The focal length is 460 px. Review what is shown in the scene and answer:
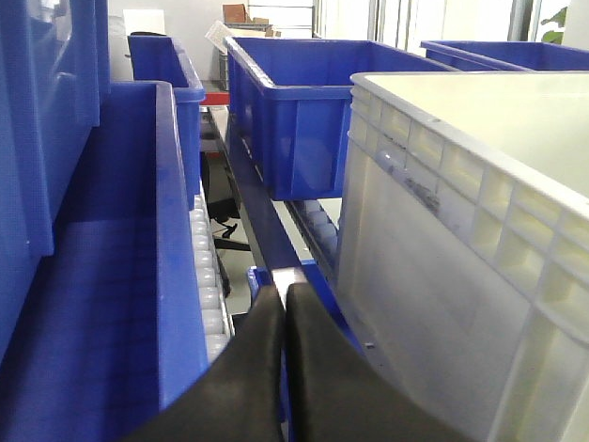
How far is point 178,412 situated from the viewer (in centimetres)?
6.8

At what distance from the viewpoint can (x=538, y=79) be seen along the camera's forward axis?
44.0 cm

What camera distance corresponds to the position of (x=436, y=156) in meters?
0.279

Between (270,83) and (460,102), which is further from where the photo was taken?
(270,83)

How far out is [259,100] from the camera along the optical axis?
0.681m

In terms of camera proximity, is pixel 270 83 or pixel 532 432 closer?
pixel 532 432

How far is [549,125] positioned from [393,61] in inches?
22.52

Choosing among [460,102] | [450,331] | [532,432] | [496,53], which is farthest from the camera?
[496,53]

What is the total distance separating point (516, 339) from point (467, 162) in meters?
0.090

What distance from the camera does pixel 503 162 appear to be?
0.227 m

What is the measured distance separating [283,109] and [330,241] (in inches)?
7.28

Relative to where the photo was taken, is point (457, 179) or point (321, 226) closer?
point (457, 179)

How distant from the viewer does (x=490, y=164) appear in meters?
0.228

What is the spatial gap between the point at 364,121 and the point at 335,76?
0.761 metres

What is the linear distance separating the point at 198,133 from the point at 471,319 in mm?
439

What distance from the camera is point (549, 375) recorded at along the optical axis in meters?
0.216

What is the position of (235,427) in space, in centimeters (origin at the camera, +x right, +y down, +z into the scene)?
(-0.8, 2.7, 6.4)

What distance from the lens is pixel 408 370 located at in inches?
13.97

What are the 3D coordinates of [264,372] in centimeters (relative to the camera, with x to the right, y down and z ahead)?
(-0.5, 2.6, 8.1)

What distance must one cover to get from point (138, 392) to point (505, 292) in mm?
269

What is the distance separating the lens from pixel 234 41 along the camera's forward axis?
935 mm

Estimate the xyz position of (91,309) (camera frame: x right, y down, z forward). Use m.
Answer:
(-0.188, 0.082, 0.433)

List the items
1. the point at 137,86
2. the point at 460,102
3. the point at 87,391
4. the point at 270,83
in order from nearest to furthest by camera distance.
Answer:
the point at 87,391
the point at 460,102
the point at 137,86
the point at 270,83
